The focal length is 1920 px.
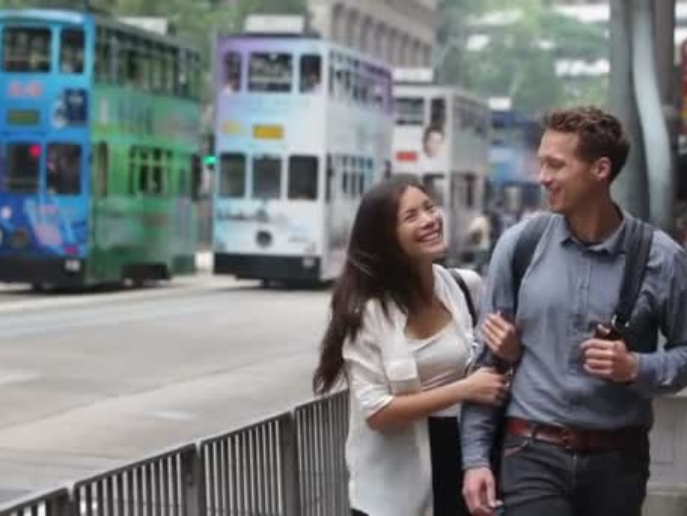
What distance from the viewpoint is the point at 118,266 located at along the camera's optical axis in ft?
118

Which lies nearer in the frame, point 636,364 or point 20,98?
point 636,364

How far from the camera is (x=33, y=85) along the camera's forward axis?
1336 inches

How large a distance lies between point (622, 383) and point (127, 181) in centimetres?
3178

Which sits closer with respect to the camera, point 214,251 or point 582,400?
point 582,400

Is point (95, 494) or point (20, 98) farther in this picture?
point (20, 98)

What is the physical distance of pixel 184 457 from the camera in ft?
19.5

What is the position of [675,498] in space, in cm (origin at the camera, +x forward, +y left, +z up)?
(914, -158, -114)

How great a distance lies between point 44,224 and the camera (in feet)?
111

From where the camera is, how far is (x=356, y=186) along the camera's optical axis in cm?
4098

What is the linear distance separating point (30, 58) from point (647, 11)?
2537cm

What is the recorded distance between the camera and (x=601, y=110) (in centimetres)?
467

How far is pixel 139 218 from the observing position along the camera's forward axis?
36.5 metres

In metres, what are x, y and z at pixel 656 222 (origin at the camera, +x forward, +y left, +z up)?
(9.50, -1.54, 0.17)

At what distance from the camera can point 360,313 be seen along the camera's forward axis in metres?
5.18

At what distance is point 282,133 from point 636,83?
2860 cm

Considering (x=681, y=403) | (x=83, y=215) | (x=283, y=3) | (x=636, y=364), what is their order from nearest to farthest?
(x=636, y=364)
(x=681, y=403)
(x=83, y=215)
(x=283, y=3)

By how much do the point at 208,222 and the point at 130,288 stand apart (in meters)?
34.3

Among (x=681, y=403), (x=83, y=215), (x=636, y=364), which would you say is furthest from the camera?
(x=83, y=215)

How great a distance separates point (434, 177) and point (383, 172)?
5371mm

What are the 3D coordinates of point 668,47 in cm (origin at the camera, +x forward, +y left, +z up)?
(1104, -186, 121)

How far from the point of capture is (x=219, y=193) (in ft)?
126

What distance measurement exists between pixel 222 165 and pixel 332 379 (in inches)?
1307
